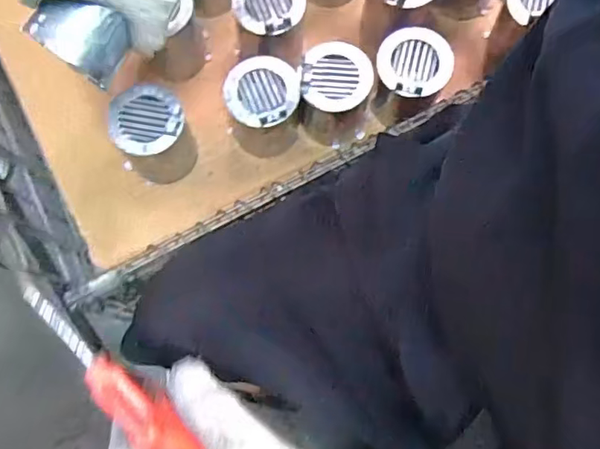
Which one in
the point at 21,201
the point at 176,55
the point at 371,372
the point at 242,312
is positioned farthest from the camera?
the point at 176,55

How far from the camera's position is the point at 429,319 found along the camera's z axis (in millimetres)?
388

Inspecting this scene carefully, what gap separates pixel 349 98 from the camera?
25.81 inches

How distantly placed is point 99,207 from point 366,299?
1.416ft

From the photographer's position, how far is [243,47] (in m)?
0.78

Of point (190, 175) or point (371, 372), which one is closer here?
point (371, 372)

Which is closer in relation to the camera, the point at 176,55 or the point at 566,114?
the point at 566,114

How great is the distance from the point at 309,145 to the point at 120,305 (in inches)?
12.68

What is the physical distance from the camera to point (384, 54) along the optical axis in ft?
2.16

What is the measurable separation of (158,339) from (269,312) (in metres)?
0.14

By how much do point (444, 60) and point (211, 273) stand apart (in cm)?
37.0

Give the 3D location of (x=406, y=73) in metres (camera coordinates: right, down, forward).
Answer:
(0.126, -0.179, 0.650)

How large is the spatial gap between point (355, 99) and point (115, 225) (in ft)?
1.16

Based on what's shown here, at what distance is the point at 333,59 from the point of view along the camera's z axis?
26.04 inches

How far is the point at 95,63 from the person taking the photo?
531 millimetres

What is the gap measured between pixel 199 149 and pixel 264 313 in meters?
0.28

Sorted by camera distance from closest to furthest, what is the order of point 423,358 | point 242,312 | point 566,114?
point 566,114
point 423,358
point 242,312

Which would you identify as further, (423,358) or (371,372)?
(371,372)

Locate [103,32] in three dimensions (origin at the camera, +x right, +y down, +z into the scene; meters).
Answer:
(-0.185, -0.181, 0.519)

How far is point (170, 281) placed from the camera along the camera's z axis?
61.5 centimetres

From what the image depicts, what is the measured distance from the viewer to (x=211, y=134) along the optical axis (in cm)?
74.4

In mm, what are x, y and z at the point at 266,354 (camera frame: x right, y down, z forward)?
(-33, 130, 553)

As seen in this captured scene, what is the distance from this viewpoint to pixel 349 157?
0.65 metres
